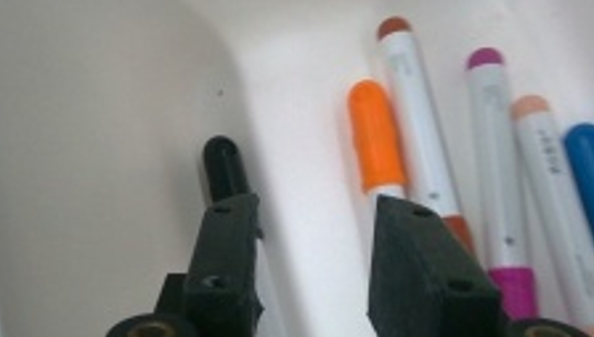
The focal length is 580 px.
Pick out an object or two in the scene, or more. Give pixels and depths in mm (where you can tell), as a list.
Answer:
- bin floor (96, 120): 162 mm
- black-capped marker (269, 319)

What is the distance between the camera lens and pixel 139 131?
7.78 inches

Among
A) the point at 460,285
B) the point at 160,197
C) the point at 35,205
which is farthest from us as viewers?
the point at 160,197

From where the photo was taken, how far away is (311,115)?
0.249m

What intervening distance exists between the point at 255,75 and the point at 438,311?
0.197 meters

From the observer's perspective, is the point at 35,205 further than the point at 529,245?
No

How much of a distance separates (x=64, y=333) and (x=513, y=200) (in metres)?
0.168

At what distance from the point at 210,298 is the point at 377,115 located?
0.553 ft

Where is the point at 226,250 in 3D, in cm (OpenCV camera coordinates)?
(-1.0, 1.2, 8.2)

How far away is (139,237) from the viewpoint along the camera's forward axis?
0.556ft

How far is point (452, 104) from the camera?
239mm

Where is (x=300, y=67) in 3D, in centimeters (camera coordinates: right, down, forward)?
(0.1, -4.4, 25.5)

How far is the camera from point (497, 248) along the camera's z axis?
0.209 metres

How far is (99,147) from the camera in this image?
0.159 metres

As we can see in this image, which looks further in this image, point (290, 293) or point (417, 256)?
point (290, 293)

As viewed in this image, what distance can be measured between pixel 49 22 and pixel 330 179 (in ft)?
0.419

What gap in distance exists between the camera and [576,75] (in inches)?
9.17

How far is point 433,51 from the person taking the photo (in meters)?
0.249
